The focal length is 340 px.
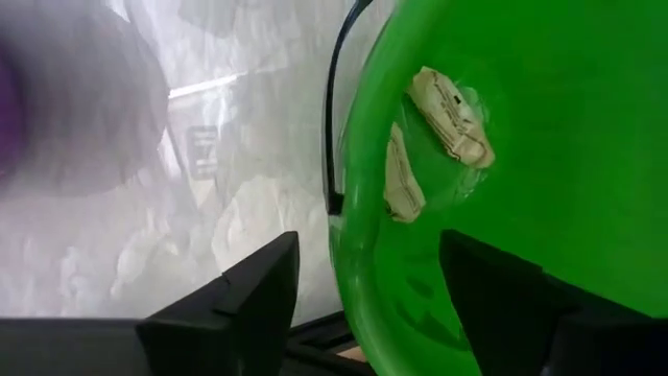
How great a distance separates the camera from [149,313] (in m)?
0.212

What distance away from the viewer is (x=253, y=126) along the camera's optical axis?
7.83 inches

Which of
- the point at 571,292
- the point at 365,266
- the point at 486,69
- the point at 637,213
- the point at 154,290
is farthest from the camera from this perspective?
the point at 154,290

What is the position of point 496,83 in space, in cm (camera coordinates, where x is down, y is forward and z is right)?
(-6.0, 18.5, 8.8)

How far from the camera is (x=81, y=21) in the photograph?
16.7 centimetres

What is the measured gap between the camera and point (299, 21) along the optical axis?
0.620 feet

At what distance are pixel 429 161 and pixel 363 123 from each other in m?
0.128

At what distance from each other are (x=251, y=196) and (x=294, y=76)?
0.077 metres

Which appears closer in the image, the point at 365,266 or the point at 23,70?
the point at 365,266

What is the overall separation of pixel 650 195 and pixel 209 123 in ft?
0.722

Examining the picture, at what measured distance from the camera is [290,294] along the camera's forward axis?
10.0cm

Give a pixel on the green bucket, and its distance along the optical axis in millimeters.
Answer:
[501, 209], 197 millimeters

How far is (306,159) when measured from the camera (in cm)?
21.1

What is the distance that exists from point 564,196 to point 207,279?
21.2 centimetres

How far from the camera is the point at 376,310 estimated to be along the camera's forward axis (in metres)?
0.092

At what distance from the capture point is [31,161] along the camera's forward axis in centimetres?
17.7

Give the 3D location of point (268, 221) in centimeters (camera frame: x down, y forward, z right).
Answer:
(1.9, 21.6, -4.3)

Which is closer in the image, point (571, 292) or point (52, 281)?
point (571, 292)
